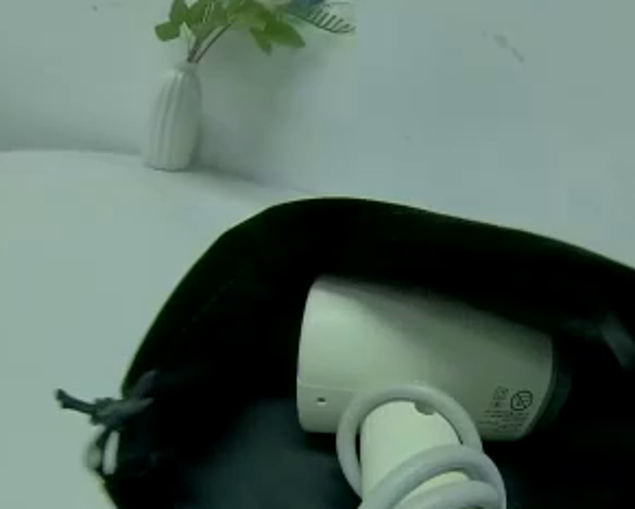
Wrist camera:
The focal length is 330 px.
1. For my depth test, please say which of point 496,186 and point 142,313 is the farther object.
point 496,186
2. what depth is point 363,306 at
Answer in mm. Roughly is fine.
113 millimeters
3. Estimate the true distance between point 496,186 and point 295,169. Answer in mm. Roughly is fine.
324 millimeters
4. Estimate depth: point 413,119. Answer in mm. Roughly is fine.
480 millimeters
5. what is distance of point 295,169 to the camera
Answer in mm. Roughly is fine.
504 millimeters
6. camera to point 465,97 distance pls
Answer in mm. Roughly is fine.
467 millimeters
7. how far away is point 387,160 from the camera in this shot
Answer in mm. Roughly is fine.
502 millimeters
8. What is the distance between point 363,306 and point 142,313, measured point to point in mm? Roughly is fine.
149 millimeters
